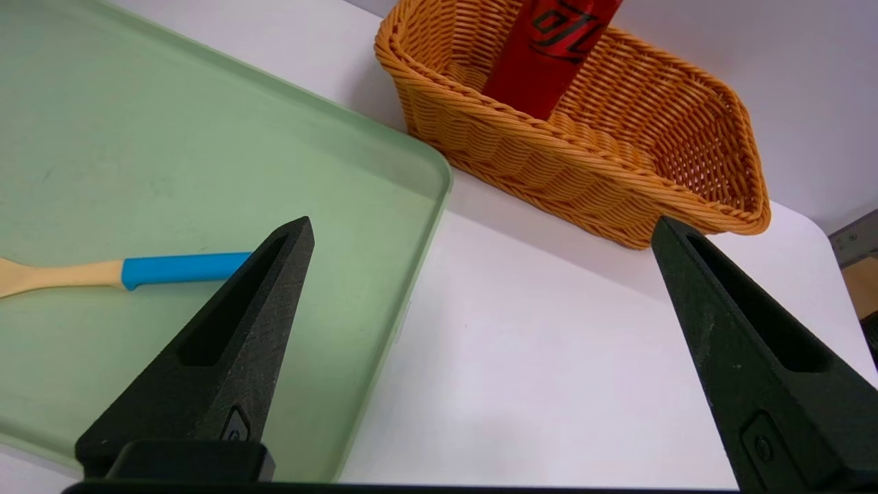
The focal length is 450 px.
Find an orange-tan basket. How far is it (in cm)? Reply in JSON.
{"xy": [583, 171], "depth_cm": 29.6}
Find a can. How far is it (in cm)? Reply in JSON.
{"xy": [548, 47], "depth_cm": 28.7}
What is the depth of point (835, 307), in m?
0.409
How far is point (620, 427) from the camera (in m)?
0.277
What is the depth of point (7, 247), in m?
0.228
